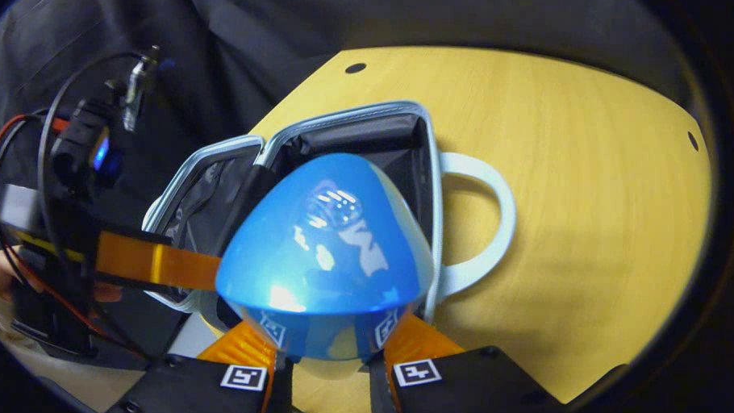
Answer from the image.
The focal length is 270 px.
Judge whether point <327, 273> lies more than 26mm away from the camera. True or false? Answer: True
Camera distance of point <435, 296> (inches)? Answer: Close to 6.9in.
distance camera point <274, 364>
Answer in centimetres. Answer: That's 7.6cm.
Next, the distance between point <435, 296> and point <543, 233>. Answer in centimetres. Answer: Around 16.5cm, point to point.
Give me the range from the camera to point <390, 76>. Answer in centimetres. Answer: Roughly 51.4cm.
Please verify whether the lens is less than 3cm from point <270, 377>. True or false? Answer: False
